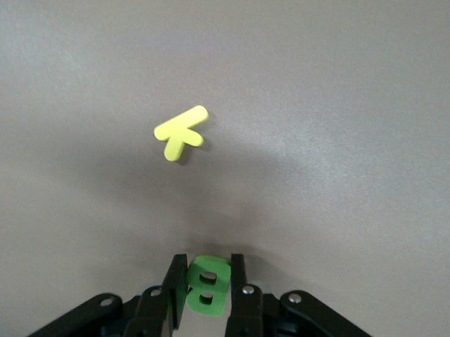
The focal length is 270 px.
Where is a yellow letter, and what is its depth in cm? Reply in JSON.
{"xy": [181, 133], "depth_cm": 15.7}
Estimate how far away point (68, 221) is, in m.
0.17
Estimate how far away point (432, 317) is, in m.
0.16
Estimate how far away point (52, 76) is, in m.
0.17
